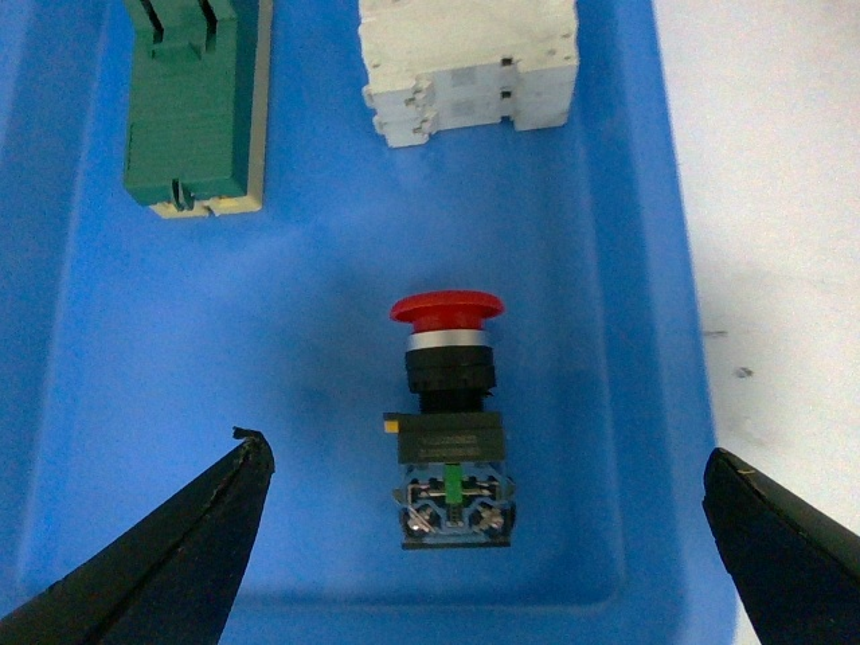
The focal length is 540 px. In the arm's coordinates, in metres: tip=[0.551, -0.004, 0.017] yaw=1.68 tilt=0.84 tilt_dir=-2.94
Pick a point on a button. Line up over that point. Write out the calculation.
Button: at (448, 418)
Spot straight below the gripper: (477, 464)
Error right in the picture ≈ -0.008 m
Error up in the picture ≈ 0.013 m
Picture right, in the arm's axes = (cos(yaw), sin(yaw)) = (cos(1.68), sin(1.68)) = (-0.109, 0.994)
Picture up, in the arm's axes = (-sin(yaw), cos(yaw)) = (-0.994, -0.109)
Move = error right · picture right + error up · picture up = -0.008 · (-0.109, 0.994) + 0.013 · (-0.994, -0.109) = (-0.012, -0.009) m
Target = tip + move = (0.551, -0.004) + (-0.012, -0.009) = (0.539, -0.013) m
Distance to move = √((-0.012)² + (-0.009)²) = 0.015 m
Already lined up (within 0.02 m)? 0.015 < 0.02, so yes
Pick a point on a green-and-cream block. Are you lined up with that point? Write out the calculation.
Green-and-cream block: at (195, 106)
Spot straight below the gripper: (477, 464)
Error right in the picture ≈ -0.100 m
Error up in the picture ≈ 0.125 m
Picture right, in the arm's axes = (cos(yaw), sin(yaw)) = (cos(1.68), sin(1.68)) = (-0.109, 0.994)
Picture up, in the arm's axes = (-sin(yaw), cos(yaw)) = (-0.994, -0.109)
Move = error right · picture right + error up · picture up = -0.100 · (-0.109, 0.994) + 0.125 · (-0.994, -0.109) = (-0.113, -0.113) m
Target = tip + move = (0.551, -0.004) + (-0.113, -0.113) = (0.438, -0.117) m
Distance to move = √((-0.113)² + (-0.113)²) = 0.160 m
Lined up (within 0.02 m)? 0.160 ≥ 0.02, so no
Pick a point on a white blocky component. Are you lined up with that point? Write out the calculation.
White blocky component: at (470, 67)
Spot straight below the gripper: (477, 464)
Error right in the picture ≈ 0.000 m
Error up in the picture ≈ 0.129 m
Picture right, in the arm's axes = (cos(yaw), sin(yaw)) = (cos(1.68), sin(1.68)) = (-0.109, 0.994)
Picture up, in the arm's axes = (-sin(yaw), cos(yaw)) = (-0.994, -0.109)
Move = error right · picture right + error up · picture up = 0.000 · (-0.109, 0.994) + 0.129 · (-0.994, -0.109) = (-0.128, -0.014) m
Target = tip + move = (0.551, -0.004) + (-0.128, -0.014) = (0.423, -0.018) m
Distance to move = √((-0.128)² + (-0.014)²) = 0.129 m
Lined up (within 0.02 m)? 0.129 ≥ 0.02, so no
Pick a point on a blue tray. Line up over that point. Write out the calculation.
Blue tray: at (135, 376)
Spot straight below the gripper: (477, 464)
Error right in the picture ≈ -0.130 m
Error up in the picture ≈ 0.033 m
Picture right, in the arm's axes = (cos(yaw), sin(yaw)) = (cos(1.68), sin(1.68)) = (-0.109, 0.994)
Picture up, in the arm's axes = (-sin(yaw), cos(yaw)) = (-0.994, -0.109)
Move = error right · picture right + error up · picture up = -0.130 · (-0.109, 0.994) + 0.033 · (-0.994, -0.109) = (-0.019, -0.133) m
Target = tip + move = (0.551, -0.004) + (-0.019, -0.133) = (0.532, -0.137) m
Distance to move = √((-0.019)² + (-0.133)²) = 0.134 m
Already lined up (within 0.02 m)? 0.134 ≥ 0.02, so no
